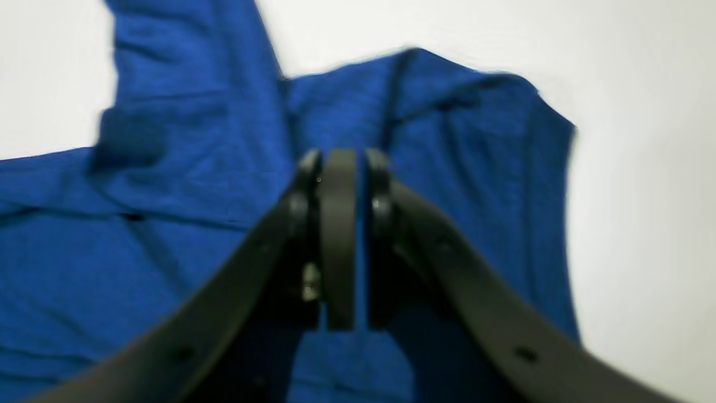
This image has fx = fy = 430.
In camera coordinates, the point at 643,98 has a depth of 17.5 centimeters.
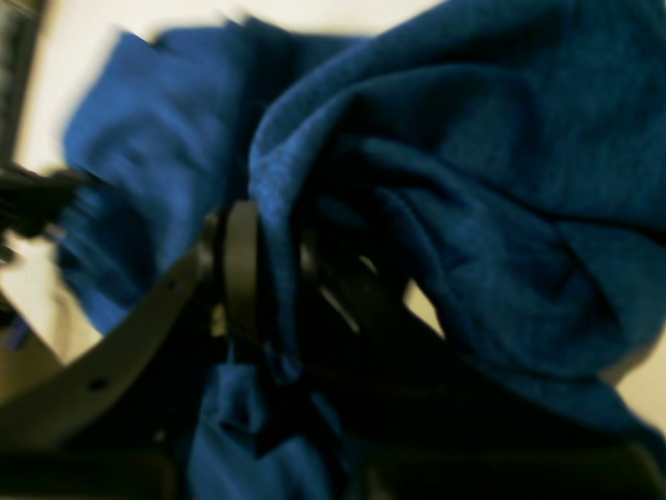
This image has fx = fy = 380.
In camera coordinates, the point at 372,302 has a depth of 8.0 centimeters.
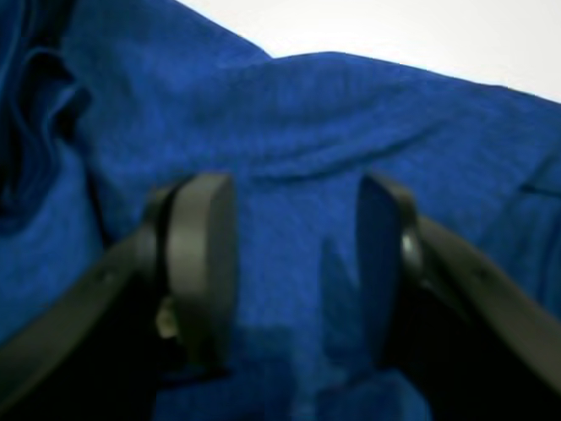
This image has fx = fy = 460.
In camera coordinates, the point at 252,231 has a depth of 16.7 centimeters.
